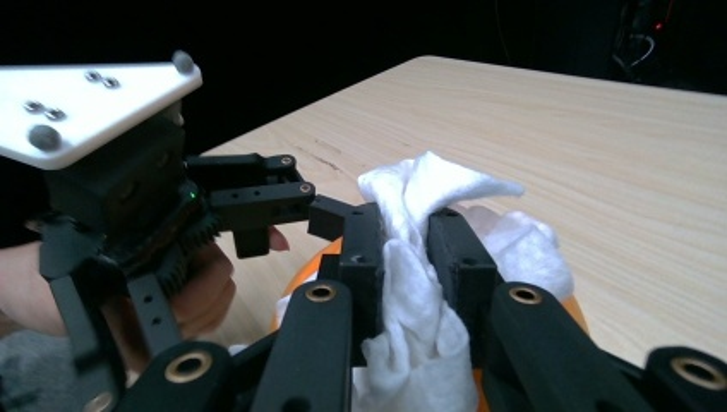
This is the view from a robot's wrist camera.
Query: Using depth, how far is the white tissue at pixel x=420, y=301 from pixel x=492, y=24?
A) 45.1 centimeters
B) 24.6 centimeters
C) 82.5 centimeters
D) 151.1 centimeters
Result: D
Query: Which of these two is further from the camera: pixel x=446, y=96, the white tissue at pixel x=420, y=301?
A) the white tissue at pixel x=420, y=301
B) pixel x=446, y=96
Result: B
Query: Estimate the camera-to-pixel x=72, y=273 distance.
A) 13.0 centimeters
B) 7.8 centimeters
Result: A
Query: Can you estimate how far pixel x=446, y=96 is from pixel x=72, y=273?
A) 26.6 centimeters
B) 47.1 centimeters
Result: B
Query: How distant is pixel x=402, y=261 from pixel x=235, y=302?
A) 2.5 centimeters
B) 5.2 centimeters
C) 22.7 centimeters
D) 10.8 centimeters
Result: C
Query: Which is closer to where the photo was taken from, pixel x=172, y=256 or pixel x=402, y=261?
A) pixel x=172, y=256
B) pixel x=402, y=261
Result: B
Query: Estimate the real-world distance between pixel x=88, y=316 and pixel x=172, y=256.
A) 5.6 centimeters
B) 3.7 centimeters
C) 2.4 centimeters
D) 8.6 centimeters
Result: B
